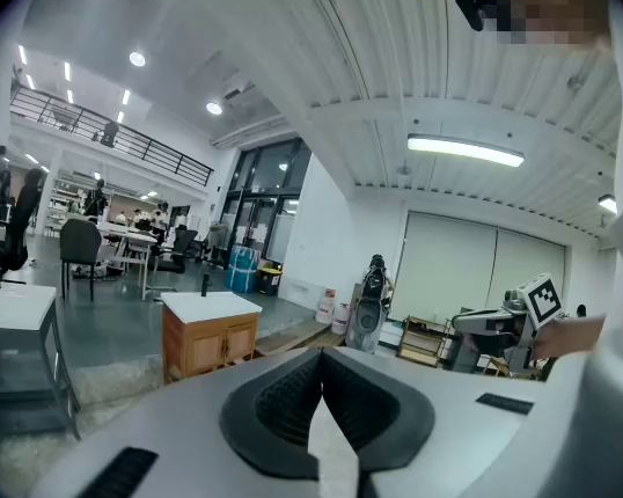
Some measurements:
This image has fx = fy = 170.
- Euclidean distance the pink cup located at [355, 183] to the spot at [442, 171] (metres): Not in view
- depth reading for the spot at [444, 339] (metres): 2.21
